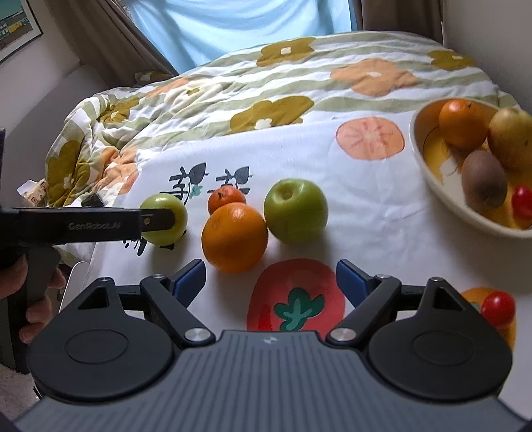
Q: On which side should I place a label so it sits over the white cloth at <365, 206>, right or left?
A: right
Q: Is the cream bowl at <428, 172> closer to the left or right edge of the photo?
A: right
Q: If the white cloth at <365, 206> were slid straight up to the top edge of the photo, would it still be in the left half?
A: no
